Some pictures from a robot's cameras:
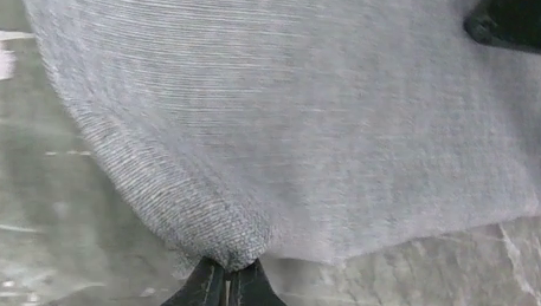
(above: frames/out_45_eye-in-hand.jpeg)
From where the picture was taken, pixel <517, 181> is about twenty-four centimetres away.
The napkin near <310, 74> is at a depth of nineteen centimetres.
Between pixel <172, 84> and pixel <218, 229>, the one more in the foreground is pixel <218, 229>.
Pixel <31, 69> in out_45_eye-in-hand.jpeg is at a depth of fifteen centimetres.
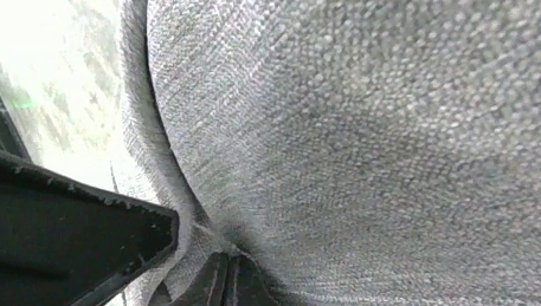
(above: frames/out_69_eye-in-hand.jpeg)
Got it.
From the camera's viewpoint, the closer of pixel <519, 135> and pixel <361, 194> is pixel <519, 135>.
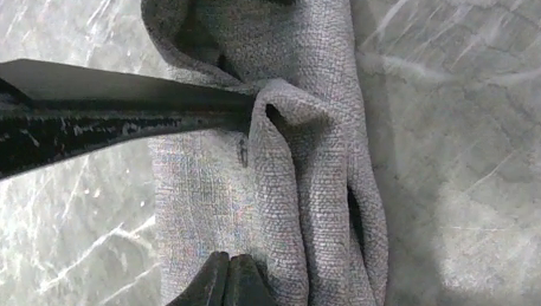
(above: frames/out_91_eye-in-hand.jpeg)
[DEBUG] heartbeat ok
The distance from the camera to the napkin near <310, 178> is twelve centimetres.
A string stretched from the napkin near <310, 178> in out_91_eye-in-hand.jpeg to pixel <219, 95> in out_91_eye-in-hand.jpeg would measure three centimetres.
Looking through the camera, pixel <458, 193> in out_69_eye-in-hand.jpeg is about seven centimetres away.
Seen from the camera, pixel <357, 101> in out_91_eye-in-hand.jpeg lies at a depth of thirteen centimetres.
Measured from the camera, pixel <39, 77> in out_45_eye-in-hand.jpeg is fifteen centimetres away.
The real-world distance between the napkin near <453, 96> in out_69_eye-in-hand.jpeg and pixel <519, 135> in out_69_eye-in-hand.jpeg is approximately one centimetre.
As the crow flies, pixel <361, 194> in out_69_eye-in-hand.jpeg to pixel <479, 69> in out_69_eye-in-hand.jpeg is three centimetres.
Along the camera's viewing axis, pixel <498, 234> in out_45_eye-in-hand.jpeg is twenty-five centimetres out.
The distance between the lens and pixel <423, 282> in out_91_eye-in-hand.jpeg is twelve centimetres.
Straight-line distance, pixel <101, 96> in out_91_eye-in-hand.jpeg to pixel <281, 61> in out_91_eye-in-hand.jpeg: five centimetres.
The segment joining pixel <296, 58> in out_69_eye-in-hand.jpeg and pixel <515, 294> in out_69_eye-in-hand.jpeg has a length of five centimetres.
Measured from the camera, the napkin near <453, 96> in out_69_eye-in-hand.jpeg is seven centimetres away.
